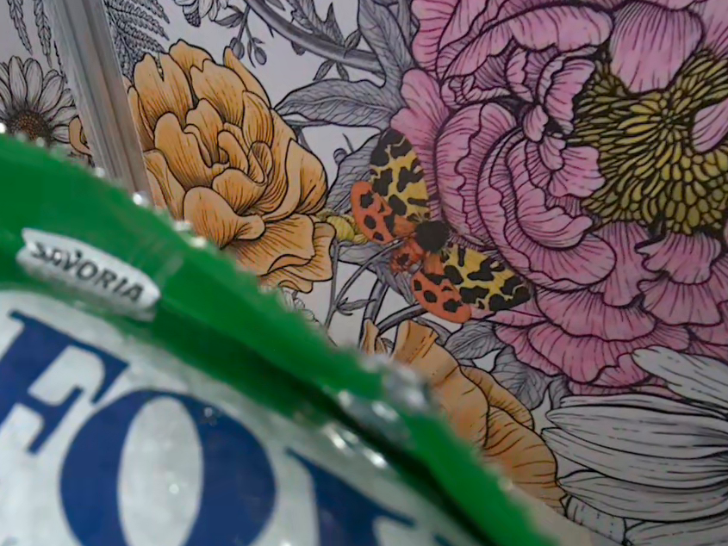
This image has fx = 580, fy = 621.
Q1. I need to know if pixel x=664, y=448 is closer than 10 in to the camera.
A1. No.

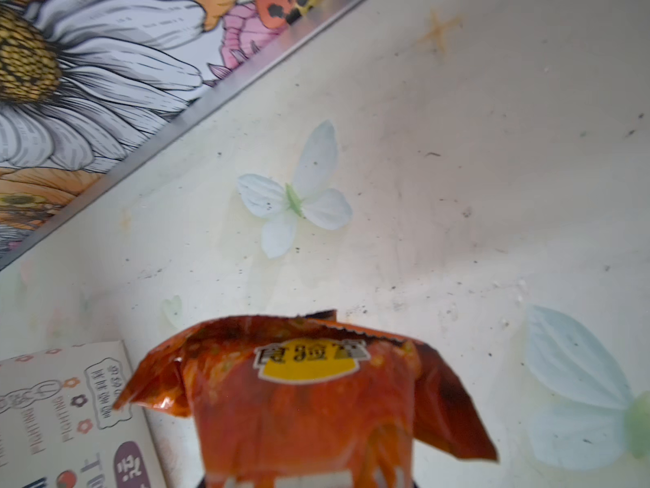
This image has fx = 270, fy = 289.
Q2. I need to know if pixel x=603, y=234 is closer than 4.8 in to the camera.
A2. No.

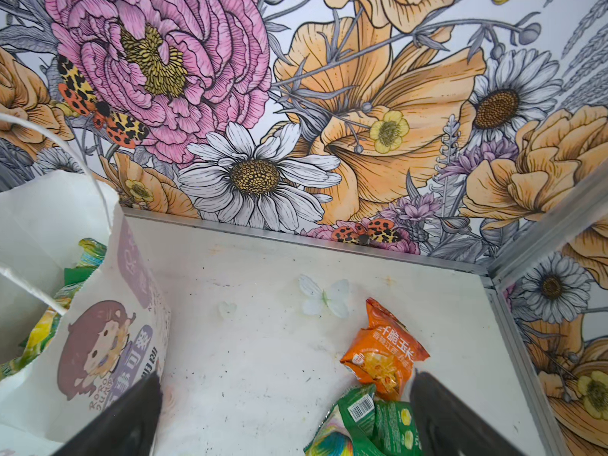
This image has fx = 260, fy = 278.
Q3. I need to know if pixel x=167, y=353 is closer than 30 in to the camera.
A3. Yes.

